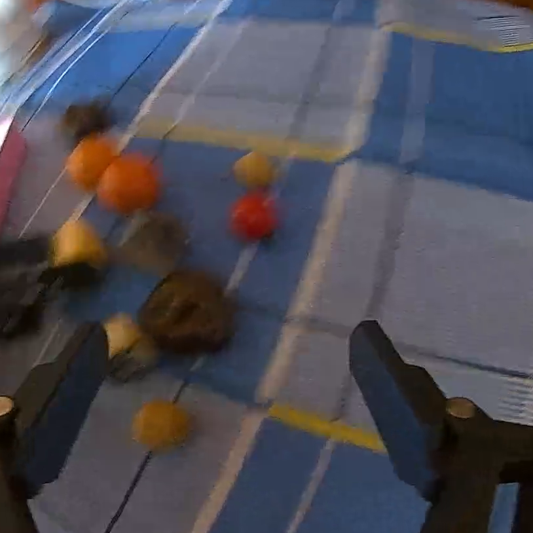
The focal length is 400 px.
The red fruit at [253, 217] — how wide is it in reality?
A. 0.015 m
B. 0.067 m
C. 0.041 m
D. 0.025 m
D
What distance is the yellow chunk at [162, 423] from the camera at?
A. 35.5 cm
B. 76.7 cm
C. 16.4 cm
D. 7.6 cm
C
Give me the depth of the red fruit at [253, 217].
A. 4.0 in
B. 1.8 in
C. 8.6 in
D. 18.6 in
C
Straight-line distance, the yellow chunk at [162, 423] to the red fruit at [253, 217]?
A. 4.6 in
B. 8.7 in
A
